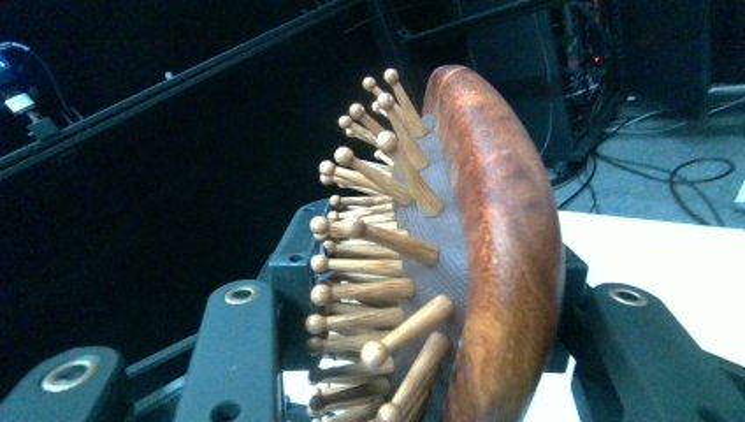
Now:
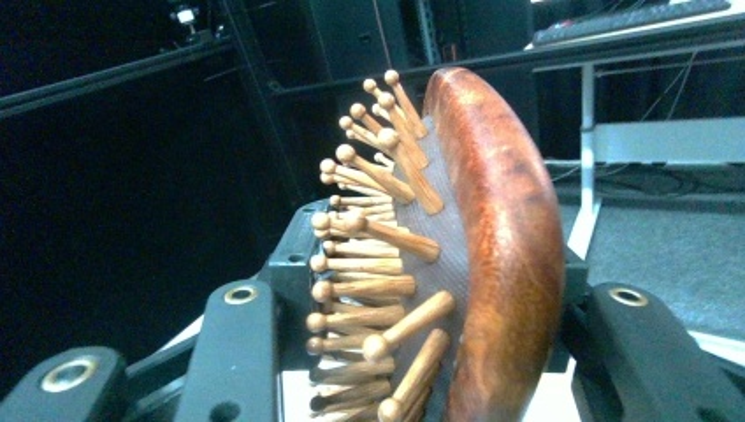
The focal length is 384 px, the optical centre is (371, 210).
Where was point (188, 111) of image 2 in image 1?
[330, 64]
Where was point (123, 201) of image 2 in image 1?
[284, 147]
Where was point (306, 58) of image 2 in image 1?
[435, 0]
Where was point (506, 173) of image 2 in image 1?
moved
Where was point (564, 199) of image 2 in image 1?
[738, 130]
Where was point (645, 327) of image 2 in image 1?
on the gripper
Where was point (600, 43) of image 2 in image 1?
out of view
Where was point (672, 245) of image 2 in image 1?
out of view
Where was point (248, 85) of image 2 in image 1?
[379, 35]
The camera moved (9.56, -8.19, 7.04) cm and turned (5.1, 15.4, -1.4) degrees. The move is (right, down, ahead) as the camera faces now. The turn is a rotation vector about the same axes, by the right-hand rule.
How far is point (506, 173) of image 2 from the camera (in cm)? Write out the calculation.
Same point in image 1: it moved, so can't triangulate
Depth by eye ≈ 6.7 cm
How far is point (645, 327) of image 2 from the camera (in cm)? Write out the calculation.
Same point in image 1: it moves with the camera, so can't triangulate
Depth by eye ≈ 6.6 cm
